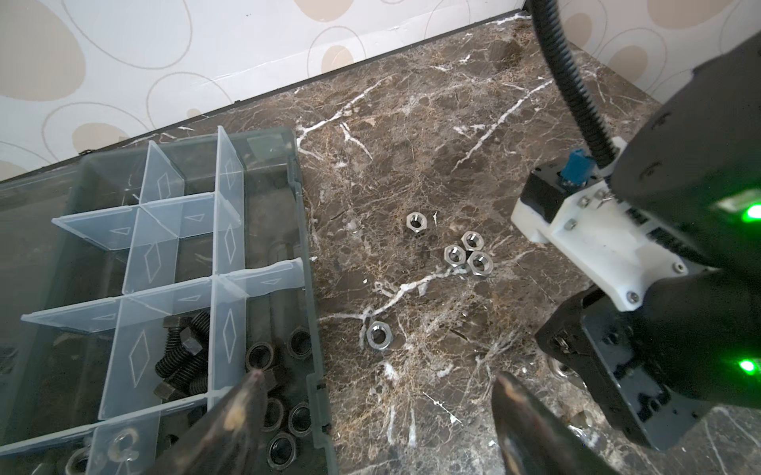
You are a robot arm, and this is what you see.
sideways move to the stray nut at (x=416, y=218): right by 4.2cm
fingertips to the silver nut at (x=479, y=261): 20.4cm
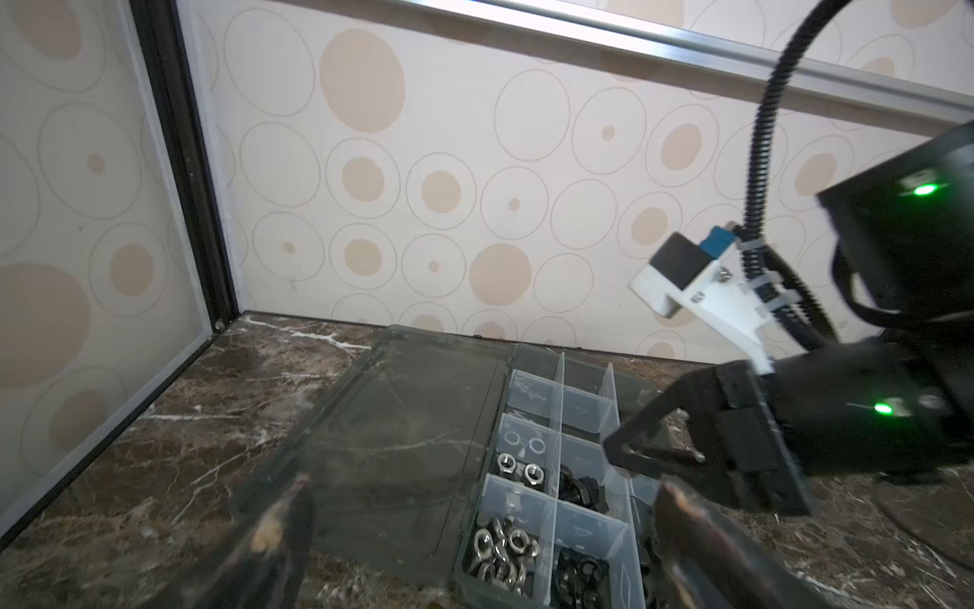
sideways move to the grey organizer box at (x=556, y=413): right by 8.7cm
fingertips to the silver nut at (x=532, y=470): 31.2cm
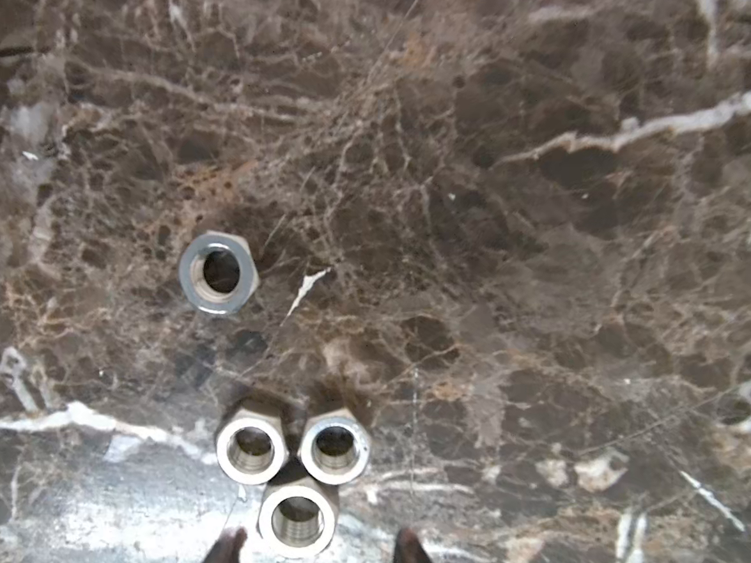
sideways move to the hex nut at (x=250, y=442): left by 2.2cm
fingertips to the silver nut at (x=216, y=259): 8.1cm
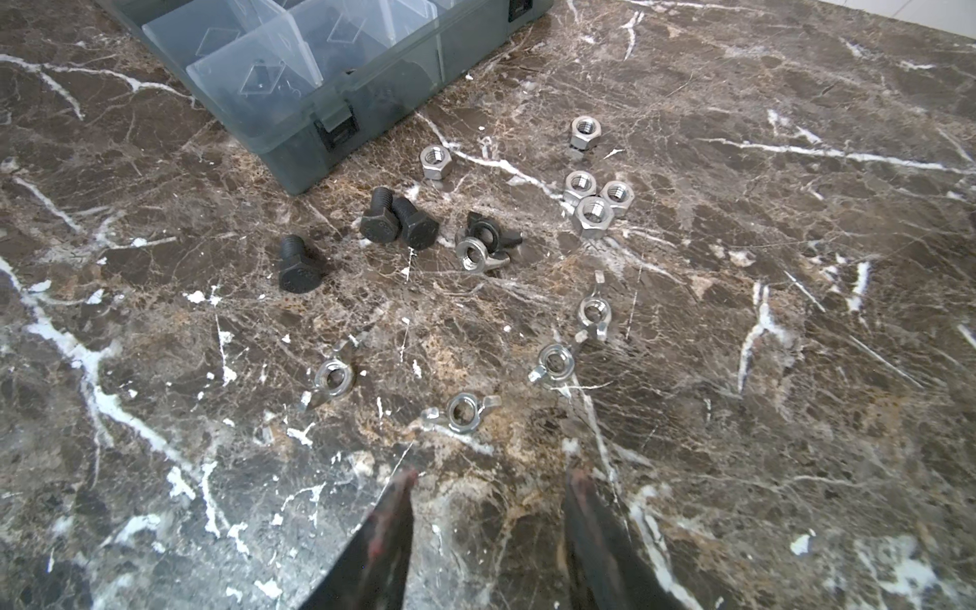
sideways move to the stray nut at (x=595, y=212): right by 7.1cm
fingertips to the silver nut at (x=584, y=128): 25.1cm
